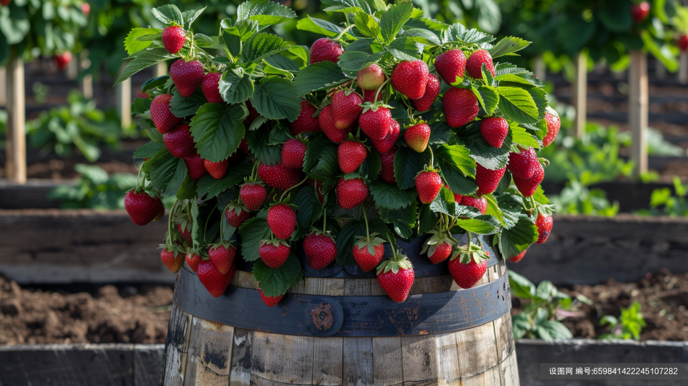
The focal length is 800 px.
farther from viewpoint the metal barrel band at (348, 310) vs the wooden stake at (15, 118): wooden stake
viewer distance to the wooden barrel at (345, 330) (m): 0.93
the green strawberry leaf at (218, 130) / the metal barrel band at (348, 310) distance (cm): 26
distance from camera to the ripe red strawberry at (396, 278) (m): 0.90
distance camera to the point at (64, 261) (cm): 202
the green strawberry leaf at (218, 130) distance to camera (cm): 92
